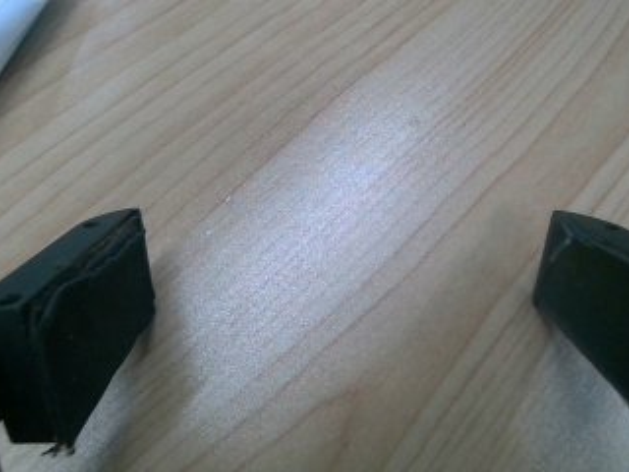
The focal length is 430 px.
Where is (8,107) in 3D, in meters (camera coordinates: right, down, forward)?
(-0.086, -0.036, 0.120)

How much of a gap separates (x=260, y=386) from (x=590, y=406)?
7.1 cm

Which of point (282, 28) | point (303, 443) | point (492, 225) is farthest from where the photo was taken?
point (282, 28)

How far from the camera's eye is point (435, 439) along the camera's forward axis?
0.287 ft

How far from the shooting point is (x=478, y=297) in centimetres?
10.0

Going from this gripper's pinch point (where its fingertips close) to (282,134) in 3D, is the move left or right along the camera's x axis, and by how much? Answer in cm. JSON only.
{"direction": "left", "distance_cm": 1.9}

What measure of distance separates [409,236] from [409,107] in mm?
41

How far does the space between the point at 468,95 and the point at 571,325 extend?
0.238 ft

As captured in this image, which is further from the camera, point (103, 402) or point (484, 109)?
point (484, 109)

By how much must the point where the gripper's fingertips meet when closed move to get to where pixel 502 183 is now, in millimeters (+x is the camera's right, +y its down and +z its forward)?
(39, -16, 1)

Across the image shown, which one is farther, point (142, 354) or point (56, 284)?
point (142, 354)

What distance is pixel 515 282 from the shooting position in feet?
0.332

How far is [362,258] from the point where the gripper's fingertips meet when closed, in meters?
0.009

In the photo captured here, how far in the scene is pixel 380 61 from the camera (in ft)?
0.421

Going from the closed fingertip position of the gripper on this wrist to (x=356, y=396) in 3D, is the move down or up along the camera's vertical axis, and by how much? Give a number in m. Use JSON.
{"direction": "down", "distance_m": 0.032}

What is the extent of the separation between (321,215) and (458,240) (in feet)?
0.114

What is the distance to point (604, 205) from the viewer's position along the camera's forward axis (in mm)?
110

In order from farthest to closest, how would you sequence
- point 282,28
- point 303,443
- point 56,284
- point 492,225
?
point 282,28
point 492,225
point 303,443
point 56,284

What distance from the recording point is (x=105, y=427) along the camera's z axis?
0.287 ft

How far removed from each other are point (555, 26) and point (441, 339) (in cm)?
11.1

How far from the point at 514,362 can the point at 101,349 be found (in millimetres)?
83

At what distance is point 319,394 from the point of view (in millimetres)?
91

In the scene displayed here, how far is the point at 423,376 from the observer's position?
0.092 meters

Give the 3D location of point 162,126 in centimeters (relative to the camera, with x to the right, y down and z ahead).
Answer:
(-4.2, -3.0, 11.8)

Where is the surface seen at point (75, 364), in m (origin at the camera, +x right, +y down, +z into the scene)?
(-0.036, 0.019, 0.064)

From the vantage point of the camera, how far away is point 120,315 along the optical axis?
0.076 metres

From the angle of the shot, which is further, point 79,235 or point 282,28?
point 282,28
